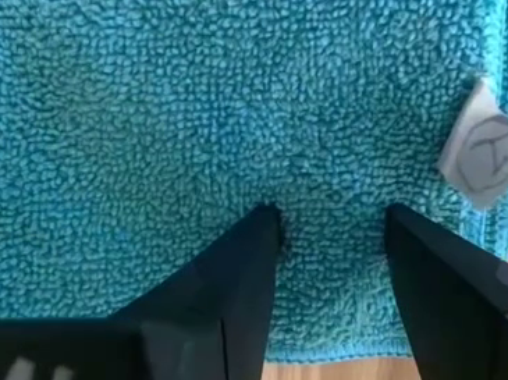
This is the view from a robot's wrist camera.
the teal-blue microfiber towel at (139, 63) relative to gripper	4.4 cm to the left, 3.8 cm up, 0.4 cm forward
